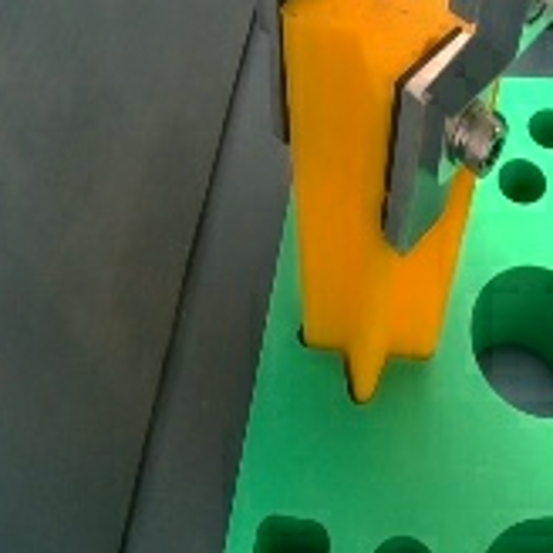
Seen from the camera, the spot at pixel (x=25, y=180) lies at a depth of 26 centimetres.
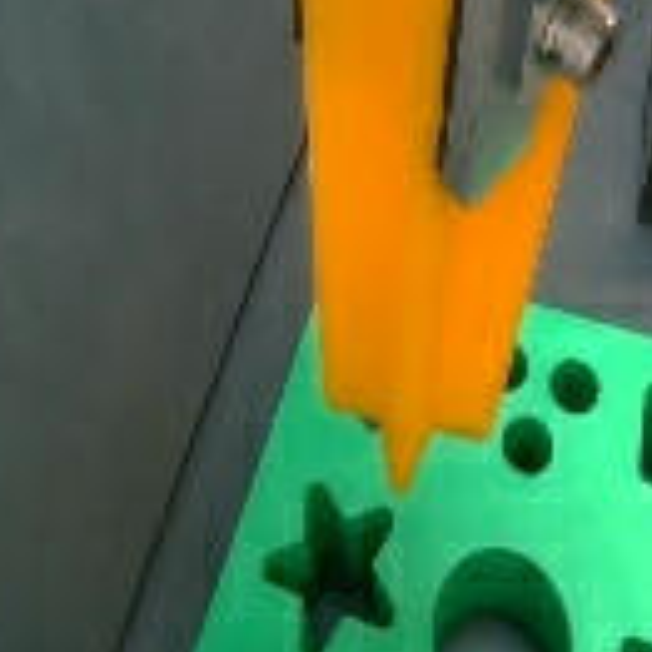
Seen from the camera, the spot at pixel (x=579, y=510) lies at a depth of 32 centimetres.
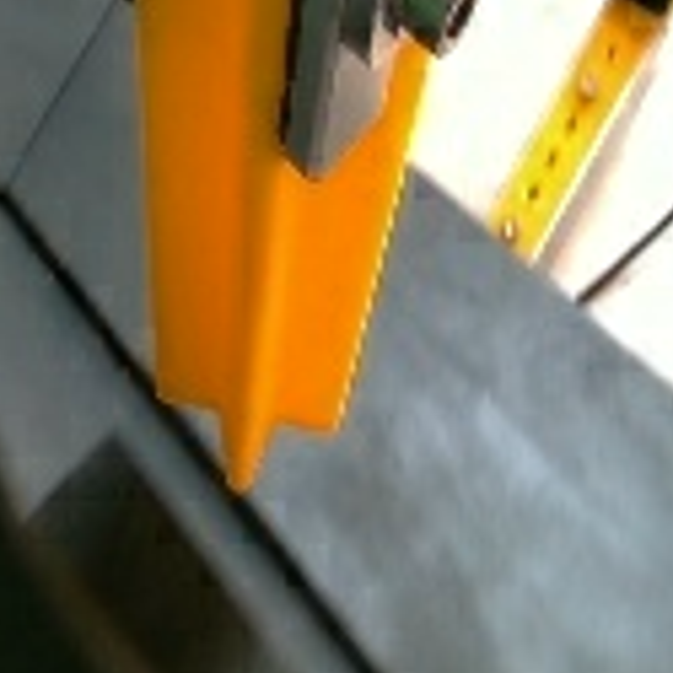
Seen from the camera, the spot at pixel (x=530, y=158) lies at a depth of 56 centimetres.
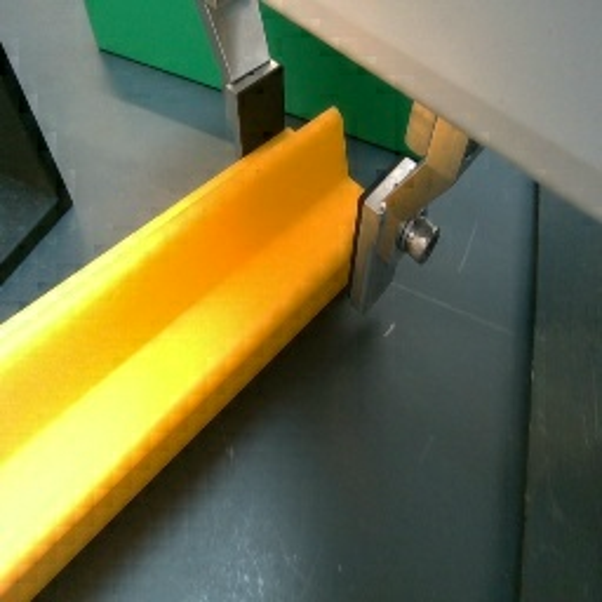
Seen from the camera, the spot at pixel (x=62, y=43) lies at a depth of 26 centimetres.
